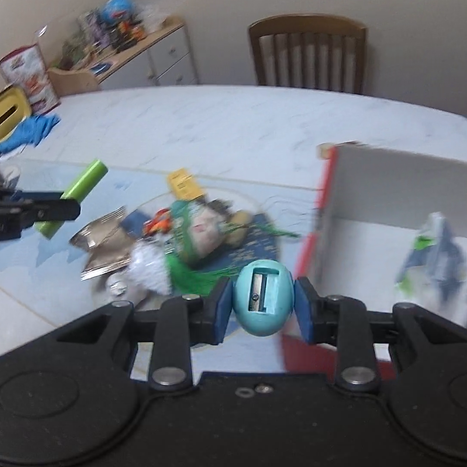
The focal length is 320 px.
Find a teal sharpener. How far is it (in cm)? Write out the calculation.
Location: (263, 288)
Edges: (263, 259), (263, 336)
Span in the image = 336 - 259 = 77 px
True span ≈ 3.3 cm
Depth = focal length · true span / span in the image = 320 · 3.3 / 77 = 13.7 cm
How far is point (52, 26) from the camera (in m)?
0.844
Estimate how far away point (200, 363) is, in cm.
28.9
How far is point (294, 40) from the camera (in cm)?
115.1
